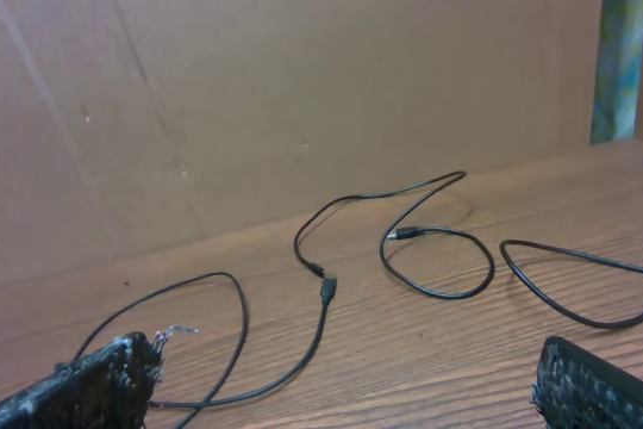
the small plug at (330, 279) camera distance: 445 millimetres
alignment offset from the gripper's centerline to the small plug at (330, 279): left: 28 millimetres, then down: 184 millimetres
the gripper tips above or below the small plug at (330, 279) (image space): below
